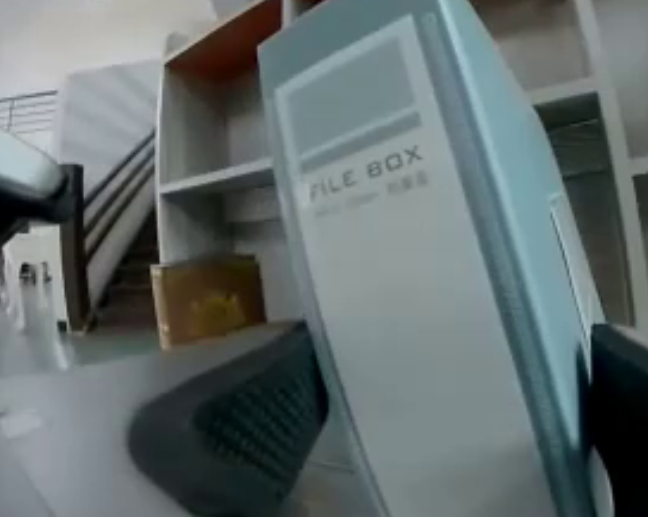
the light blue file box near x=420, y=341 depth - 7.0 cm
larger camera distance point x=182, y=279 or point x=325, y=198 - point x=182, y=279
point x=291, y=432 distance from viewpoint - 8.7 cm
point x=196, y=187 distance to camera - 52.9 cm
lens-to-point x=141, y=198 distance - 403.0 cm
depth at point x=463, y=399 - 6.7 cm
